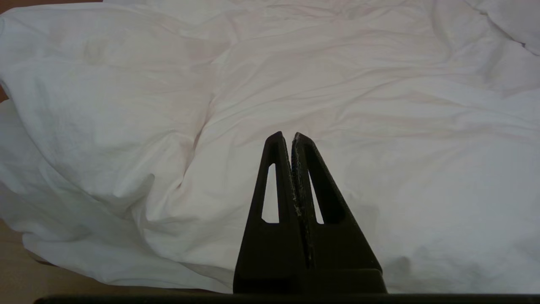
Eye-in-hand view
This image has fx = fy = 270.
what depth is the wrinkled duvet at pixel (337, 85) at
(Unit: inches)
=> 21.3 inches
how much further back is the surface at (99, 233) compared to the surface at (476, 234)
(Unit: inches)
=> 8.1 inches
Tell me whether the surface at (217, 174) is closer to the camera than the surface at (392, 136).
=> yes
is the camera less than 30 inches away from the surface at (341, 166)
=> yes
Tell me the distance between the wrinkled duvet at pixel (337, 85) and the surface at (99, 233). (Unit: inches)
=> 22.2 inches
Depth of the surface at (506, 147) from the viewer, in inches?
=> 15.3 inches
Work out how far the surface at (227, 208) is from the camera's viewpoint. (Unit: inches)
=> 13.5 inches
